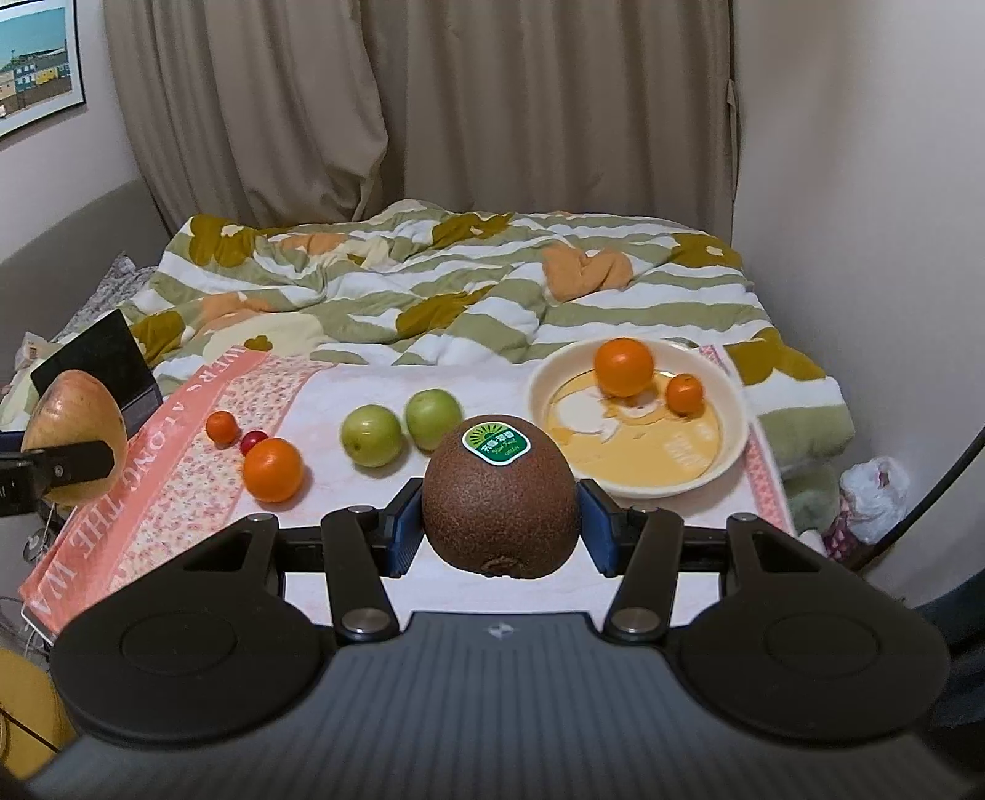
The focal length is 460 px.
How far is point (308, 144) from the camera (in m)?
1.293
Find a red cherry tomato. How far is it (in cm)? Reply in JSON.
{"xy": [253, 440], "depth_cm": 39.4}
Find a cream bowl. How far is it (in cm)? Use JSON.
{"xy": [726, 456], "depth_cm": 33.7}
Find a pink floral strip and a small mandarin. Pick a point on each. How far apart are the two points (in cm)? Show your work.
Pink floral strip: pixel (183, 498), depth ≈ 36.7 cm
Small mandarin: pixel (683, 394), depth ≈ 39.7 cm
Offset in the image plane ≈ 49.3 cm
Depth offset = 39.7 - 36.7 = 3.0 cm
Straight-line distance = √(offset in the image plane² + depth offset²) = √(49.3² + 3.0²) = 49.4 cm
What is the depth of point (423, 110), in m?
1.273
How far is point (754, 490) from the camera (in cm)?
33.2
